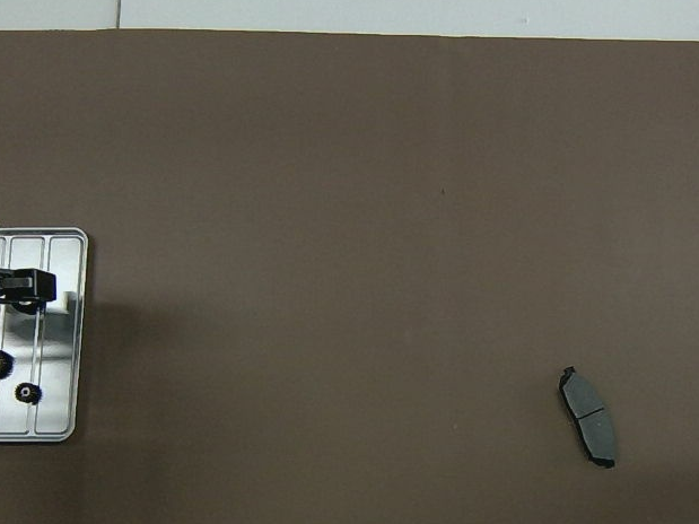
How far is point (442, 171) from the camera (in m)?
0.906
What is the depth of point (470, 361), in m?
0.878
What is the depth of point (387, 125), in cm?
92.0
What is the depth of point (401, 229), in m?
0.897
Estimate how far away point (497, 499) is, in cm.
85.5
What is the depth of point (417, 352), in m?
0.883
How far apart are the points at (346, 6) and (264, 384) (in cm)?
46.5
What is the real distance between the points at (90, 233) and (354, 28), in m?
0.393
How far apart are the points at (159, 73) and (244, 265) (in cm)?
25.9
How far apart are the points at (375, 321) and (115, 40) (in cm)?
46.3
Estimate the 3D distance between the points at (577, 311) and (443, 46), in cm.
35.7
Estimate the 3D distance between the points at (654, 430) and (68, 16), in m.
0.849
